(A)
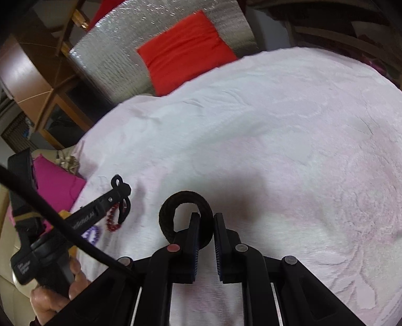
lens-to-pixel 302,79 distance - 23.6 cm
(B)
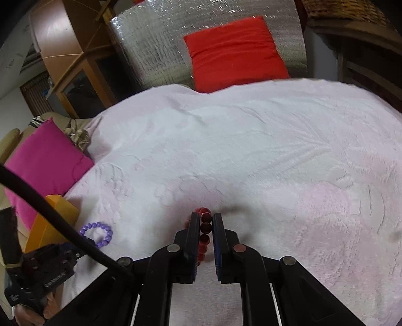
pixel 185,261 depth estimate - 7.0 cm
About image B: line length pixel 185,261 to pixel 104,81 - 95.1 cm
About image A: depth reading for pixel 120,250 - 20.4 cm
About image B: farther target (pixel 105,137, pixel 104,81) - Pixel 104,81
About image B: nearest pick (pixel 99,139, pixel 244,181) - Pixel 244,181
